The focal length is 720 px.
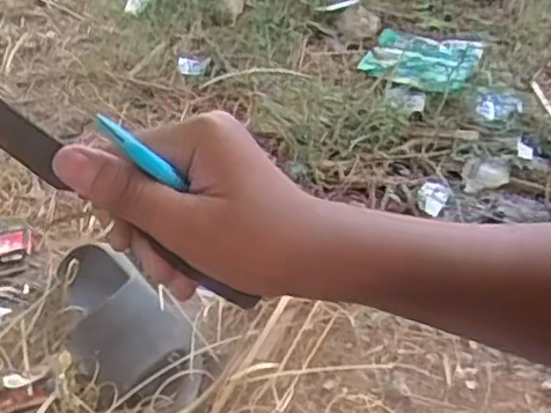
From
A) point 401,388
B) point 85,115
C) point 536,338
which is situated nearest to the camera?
point 536,338

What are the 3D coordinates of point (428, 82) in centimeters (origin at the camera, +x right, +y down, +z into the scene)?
(22.6, -18.3, 109.1)

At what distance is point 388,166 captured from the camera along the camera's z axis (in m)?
0.994

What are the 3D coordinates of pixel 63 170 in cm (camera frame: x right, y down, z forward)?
(-9.1, -1.6, 30.4)

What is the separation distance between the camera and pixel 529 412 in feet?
2.558

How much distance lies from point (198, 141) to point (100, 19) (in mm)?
1005

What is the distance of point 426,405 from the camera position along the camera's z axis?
79.2 cm

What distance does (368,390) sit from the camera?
2.623 feet

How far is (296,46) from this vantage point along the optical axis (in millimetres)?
1154

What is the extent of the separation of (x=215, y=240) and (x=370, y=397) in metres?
0.528

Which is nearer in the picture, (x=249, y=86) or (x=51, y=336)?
(x=51, y=336)

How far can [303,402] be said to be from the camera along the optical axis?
0.799 metres

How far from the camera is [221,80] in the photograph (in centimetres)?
106.6

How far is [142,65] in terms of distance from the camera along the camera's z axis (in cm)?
113.6

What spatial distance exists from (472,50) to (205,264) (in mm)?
897

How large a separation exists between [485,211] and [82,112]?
23.77 inches

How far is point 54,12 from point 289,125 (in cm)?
52.6

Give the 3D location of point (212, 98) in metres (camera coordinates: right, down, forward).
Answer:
(-0.095, -0.160, 1.071)

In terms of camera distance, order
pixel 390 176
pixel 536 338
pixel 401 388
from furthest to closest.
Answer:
pixel 390 176 → pixel 401 388 → pixel 536 338

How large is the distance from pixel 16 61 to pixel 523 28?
0.837 meters

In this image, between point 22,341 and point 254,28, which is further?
point 254,28

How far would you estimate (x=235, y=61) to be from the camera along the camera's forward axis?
112.7cm

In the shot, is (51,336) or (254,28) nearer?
(51,336)
